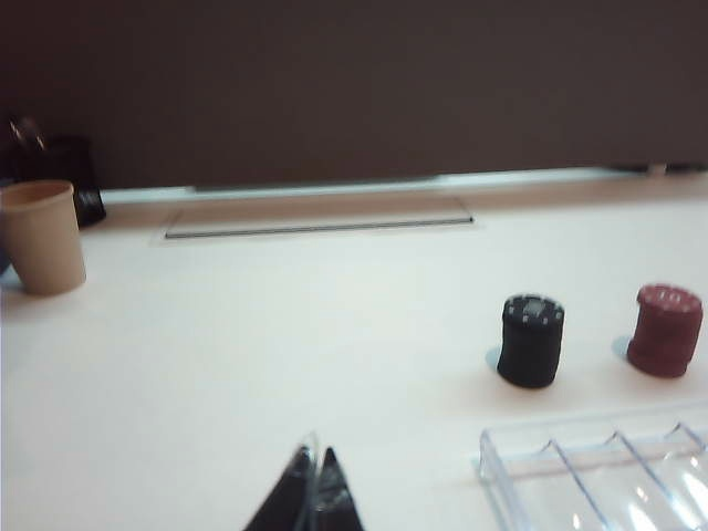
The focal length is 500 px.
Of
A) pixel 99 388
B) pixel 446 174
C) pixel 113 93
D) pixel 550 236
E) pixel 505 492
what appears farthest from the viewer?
pixel 446 174

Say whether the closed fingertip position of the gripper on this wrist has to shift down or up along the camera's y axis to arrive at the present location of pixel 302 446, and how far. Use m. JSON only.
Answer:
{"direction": "down", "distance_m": 0.070}

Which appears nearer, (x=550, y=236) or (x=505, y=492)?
(x=505, y=492)

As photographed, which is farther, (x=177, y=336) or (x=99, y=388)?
(x=177, y=336)

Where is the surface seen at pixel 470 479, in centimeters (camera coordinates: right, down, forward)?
(5.9, 11.8, 28.0)

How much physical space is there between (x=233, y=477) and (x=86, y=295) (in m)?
0.276

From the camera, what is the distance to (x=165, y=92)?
62.6 centimetres

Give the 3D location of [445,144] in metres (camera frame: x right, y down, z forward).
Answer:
(0.113, -0.169, 0.692)

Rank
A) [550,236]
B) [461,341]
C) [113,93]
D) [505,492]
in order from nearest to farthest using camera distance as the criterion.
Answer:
[505,492], [461,341], [550,236], [113,93]

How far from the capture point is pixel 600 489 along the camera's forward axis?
27.3cm

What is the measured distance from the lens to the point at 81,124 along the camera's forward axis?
0.635 m

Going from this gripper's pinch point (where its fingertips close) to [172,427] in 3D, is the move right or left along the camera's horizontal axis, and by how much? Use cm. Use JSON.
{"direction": "left", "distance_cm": 11.2}

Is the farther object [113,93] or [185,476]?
[113,93]

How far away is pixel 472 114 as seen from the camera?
67.6cm

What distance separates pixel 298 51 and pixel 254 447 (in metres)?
0.488

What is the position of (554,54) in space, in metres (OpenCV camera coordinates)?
(0.246, -0.273, 0.650)

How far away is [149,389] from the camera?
0.350m

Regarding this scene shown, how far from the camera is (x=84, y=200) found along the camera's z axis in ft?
2.035

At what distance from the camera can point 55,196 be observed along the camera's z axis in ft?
1.566

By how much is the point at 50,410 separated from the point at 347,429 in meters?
0.197

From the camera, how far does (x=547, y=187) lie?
725mm

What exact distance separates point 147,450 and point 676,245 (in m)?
0.542

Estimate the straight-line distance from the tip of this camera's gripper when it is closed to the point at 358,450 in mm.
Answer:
216

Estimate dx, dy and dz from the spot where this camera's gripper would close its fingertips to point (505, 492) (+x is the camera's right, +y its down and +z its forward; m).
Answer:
(0.085, 0.084, 0.177)

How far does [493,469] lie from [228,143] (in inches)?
20.97

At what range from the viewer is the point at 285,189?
0.737m

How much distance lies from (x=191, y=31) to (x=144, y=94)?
0.099m
